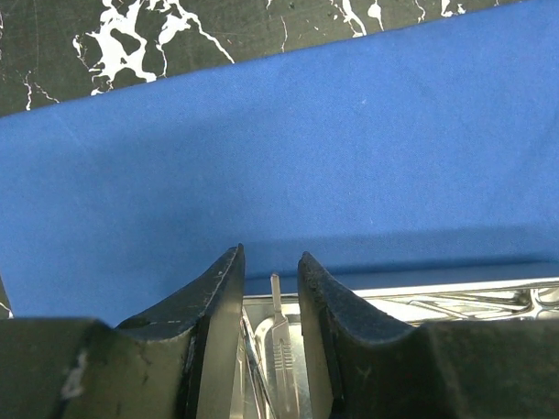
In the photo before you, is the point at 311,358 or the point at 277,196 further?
the point at 277,196

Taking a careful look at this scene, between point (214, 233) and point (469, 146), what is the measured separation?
0.502 feet

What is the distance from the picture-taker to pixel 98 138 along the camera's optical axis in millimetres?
199

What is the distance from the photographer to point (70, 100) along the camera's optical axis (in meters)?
0.198

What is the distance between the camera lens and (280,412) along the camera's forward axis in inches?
8.87

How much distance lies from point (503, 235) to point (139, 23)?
0.787ft

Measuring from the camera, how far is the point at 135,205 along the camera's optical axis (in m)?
0.205

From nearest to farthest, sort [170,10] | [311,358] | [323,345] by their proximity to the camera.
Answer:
[323,345] → [311,358] → [170,10]

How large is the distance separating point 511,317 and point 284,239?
14.6cm

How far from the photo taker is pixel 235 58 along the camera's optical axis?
0.198 meters

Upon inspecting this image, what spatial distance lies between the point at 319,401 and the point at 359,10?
0.641 feet

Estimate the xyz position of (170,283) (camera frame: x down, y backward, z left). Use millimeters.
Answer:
(44, -212, 65)

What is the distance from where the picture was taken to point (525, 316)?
0.215 m

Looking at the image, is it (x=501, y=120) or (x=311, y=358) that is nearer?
(x=311, y=358)

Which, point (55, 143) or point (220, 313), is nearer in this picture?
point (220, 313)

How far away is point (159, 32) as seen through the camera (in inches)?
7.71

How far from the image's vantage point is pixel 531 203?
0.208 m

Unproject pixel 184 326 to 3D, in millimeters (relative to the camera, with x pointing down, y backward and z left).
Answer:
(24, -71, 19)

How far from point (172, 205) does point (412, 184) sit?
13.8 cm

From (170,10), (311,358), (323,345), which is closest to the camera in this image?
(323,345)

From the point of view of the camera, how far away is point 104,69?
0.198 meters

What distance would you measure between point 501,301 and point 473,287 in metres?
0.061

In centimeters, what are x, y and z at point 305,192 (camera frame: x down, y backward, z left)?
(-1.0, -20.6, -1.5)
